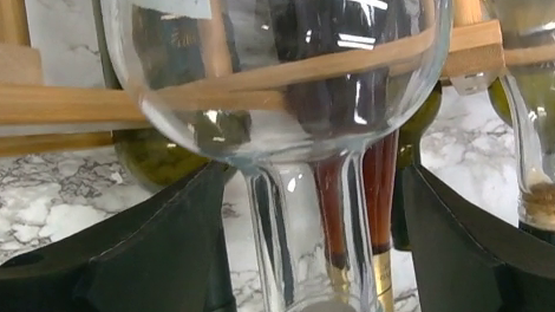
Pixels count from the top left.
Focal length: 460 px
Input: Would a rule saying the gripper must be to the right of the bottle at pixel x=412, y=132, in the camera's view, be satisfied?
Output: no
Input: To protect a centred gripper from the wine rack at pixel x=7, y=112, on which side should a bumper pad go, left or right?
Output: left
